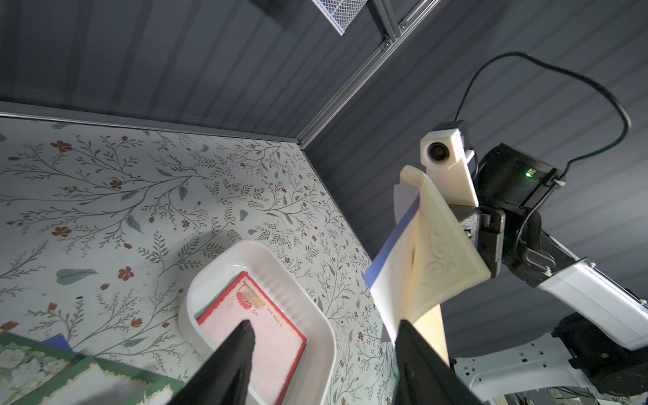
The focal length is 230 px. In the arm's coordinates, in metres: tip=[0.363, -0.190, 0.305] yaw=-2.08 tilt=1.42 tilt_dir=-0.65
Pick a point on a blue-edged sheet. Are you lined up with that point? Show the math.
Blue-edged sheet: pixel (390, 277)
Spot straight below the gripper: below the picture
Gap right in the picture ~ 0.046 m
Gap up in the picture ~ 0.038 m
Picture right, in the arm's axes = (cos(yaw), sin(yaw)) = (cos(-2.08), sin(-2.08)) = (-0.487, -0.873)
Picture up, in the arm's axes = (-sin(yaw), cos(yaw)) = (0.873, -0.487)
Move = gap right * picture right + gap up * picture up = 0.046 * (-0.487, -0.873) + 0.038 * (0.873, -0.487) = (0.011, -0.059) m
New position = tip + move = (0.363, -0.190) + (0.011, -0.059) = (0.374, -0.249) m
Length of the move = sqrt(0.011**2 + (-0.059)**2) = 0.060 m
Lined up (within 0.02 m)? 0.060 >= 0.02, so no
